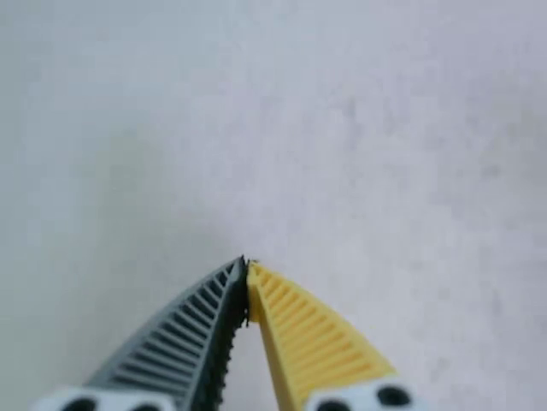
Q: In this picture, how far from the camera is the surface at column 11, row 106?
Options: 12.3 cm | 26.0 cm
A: 26.0 cm
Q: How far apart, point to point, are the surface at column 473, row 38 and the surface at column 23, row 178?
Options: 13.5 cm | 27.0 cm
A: 27.0 cm
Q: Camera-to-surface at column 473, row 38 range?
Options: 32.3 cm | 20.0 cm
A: 20.0 cm
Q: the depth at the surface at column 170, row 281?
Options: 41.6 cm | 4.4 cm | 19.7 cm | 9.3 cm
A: 19.7 cm
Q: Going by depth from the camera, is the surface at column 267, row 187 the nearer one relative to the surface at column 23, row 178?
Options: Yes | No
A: Yes
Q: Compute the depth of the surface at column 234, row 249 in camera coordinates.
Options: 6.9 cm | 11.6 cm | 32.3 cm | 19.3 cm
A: 19.3 cm
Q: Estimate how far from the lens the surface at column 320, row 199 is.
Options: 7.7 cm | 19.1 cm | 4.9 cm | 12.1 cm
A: 19.1 cm
